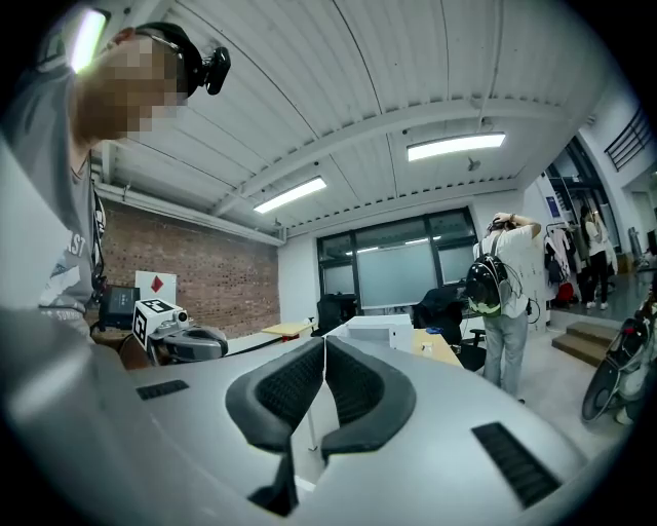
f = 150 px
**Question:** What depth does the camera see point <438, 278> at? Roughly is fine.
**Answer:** approximately 107 inches

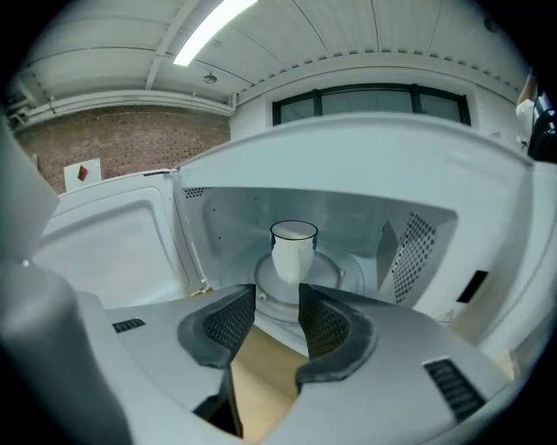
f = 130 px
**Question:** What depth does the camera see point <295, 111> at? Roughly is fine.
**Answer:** approximately 87 inches

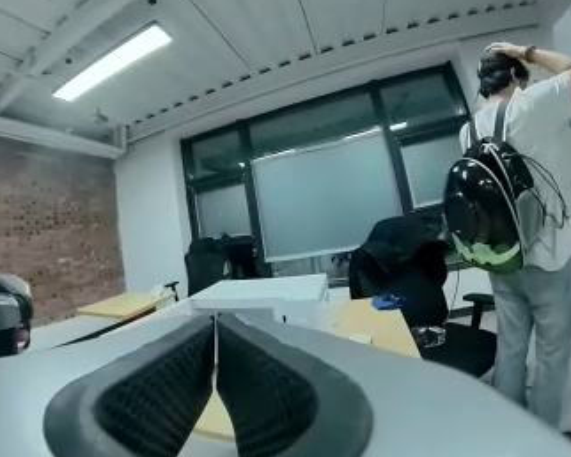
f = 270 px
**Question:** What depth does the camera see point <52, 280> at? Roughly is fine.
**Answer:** approximately 96 inches

